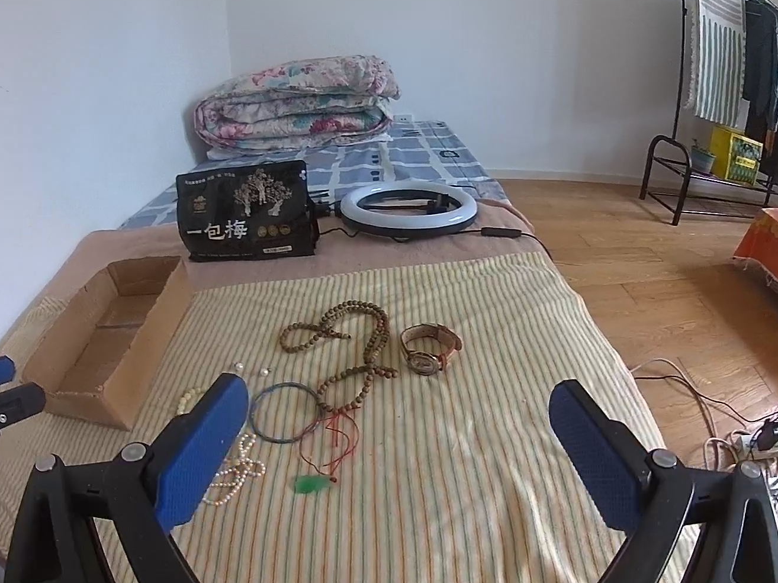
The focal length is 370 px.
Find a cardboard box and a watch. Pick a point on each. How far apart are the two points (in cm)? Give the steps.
Cardboard box: at (97, 357), depth: about 35.6 cm
Watch: at (423, 362), depth: about 35.7 cm
Difference in the image plane: about 42.5 cm
Depth difference = 35.7 - 35.6 = 0.1 cm
Straight-line distance = sqrt(difference in the image plane^2 + depth difference^2) = sqrt(42.5^2 + 0.1^2) = 42.5 cm
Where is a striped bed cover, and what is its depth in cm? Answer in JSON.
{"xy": [459, 515], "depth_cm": 23.0}
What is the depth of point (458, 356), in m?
0.377
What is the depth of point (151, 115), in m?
0.899
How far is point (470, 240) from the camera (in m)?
0.589
